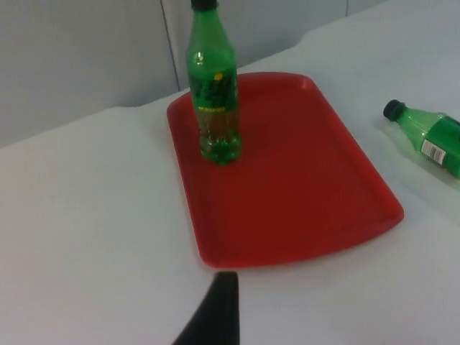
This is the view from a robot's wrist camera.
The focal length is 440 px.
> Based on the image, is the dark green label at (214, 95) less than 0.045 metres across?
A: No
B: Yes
A
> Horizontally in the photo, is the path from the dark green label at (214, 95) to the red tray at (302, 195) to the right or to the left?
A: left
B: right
B
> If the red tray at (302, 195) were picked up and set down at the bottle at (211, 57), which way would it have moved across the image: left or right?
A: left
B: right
A
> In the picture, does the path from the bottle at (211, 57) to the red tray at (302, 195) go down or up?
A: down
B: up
A
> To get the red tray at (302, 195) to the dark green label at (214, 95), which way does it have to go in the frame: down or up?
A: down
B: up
B
